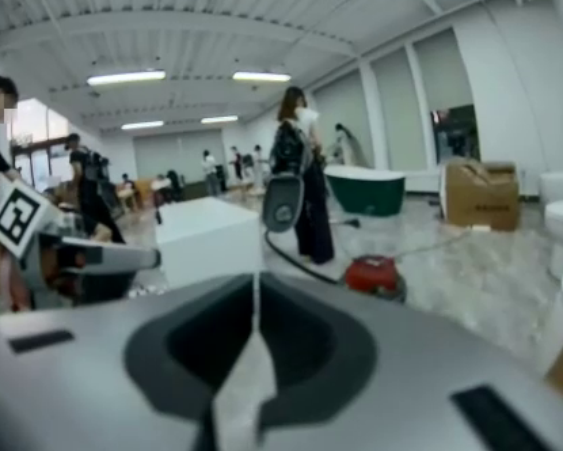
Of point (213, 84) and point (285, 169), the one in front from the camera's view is point (285, 169).
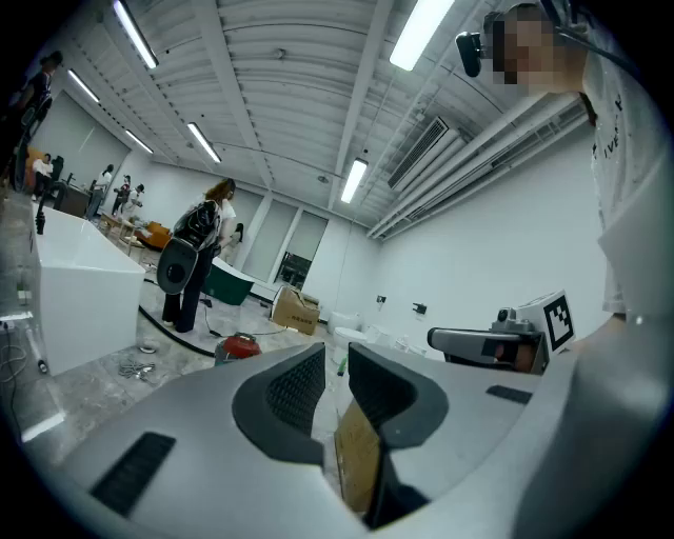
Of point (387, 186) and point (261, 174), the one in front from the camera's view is point (387, 186).
